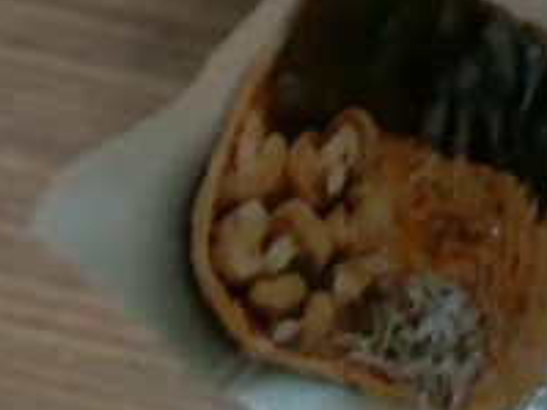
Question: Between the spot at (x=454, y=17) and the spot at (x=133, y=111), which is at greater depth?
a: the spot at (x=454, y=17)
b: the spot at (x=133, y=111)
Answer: b

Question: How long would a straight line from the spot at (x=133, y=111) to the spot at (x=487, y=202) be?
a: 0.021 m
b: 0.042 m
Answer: b

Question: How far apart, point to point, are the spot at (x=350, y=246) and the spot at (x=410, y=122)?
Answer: 0.013 m

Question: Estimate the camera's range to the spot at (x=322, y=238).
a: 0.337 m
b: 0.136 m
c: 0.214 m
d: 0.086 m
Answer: d

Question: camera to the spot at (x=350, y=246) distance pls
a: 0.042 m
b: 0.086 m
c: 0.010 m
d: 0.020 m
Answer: b

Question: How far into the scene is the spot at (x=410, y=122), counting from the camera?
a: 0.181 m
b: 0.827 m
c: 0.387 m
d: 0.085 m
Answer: d

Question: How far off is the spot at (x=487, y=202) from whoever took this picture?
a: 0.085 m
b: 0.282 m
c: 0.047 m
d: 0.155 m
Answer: a

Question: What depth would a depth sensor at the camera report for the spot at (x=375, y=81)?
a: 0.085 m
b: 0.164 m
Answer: a

